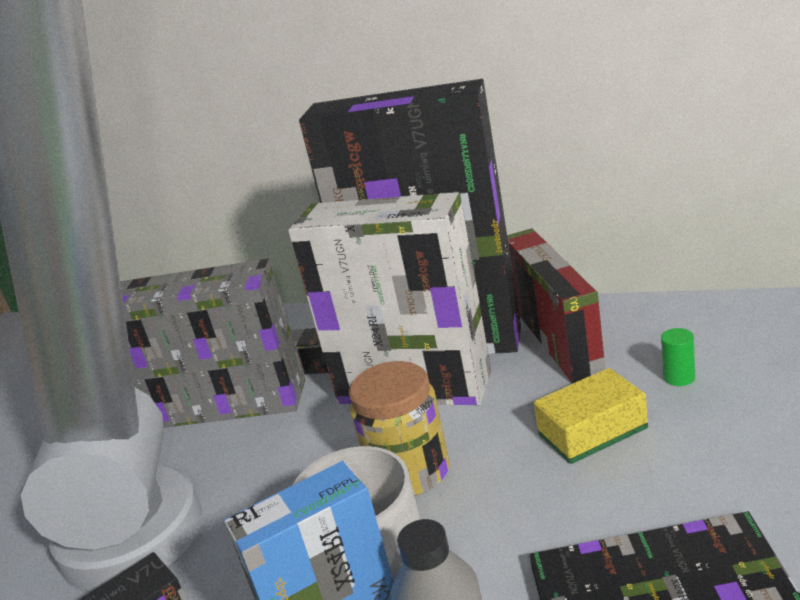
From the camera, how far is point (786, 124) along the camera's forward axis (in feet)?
3.346

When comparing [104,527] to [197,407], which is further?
[197,407]

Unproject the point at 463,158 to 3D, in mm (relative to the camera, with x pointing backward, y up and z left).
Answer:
(-843, 139, -62)

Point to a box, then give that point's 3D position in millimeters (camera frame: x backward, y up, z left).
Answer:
[557, 305], at (-848, -5, -155)

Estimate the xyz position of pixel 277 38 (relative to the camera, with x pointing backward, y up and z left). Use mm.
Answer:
(-1143, 347, 163)

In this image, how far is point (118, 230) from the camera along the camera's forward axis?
1.386 metres

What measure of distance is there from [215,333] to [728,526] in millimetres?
516

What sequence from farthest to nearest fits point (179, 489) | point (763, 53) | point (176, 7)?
point (176, 7)
point (763, 53)
point (179, 489)

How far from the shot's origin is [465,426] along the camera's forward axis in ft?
2.784

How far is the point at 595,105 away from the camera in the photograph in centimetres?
107.1

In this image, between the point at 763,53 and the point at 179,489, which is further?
the point at 763,53

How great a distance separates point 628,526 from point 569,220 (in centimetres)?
55.1

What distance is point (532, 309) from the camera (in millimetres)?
944

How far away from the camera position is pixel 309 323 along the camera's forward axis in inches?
43.22

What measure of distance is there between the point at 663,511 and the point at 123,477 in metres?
0.440

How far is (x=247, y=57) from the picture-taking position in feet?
3.834

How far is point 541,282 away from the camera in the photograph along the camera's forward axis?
880 millimetres

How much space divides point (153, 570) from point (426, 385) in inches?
10.68
